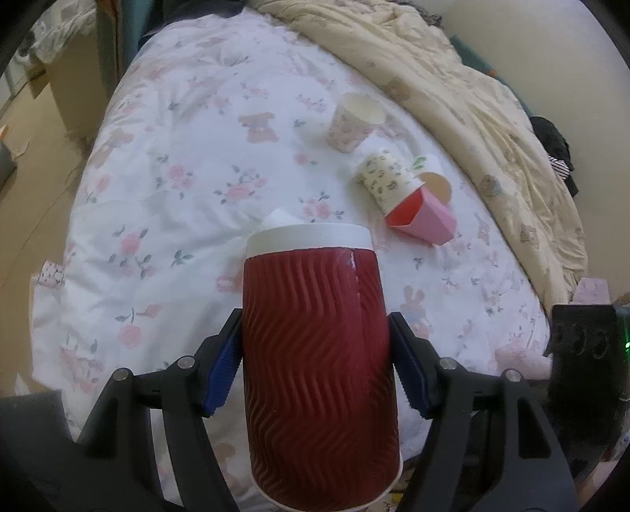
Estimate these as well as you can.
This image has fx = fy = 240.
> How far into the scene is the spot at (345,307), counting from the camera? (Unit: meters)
0.082
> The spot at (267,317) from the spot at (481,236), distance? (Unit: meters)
0.447
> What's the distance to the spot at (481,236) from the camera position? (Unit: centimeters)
38.2
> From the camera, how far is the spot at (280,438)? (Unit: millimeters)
70
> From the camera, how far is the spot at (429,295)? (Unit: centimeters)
29.7
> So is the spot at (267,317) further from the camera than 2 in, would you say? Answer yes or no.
yes
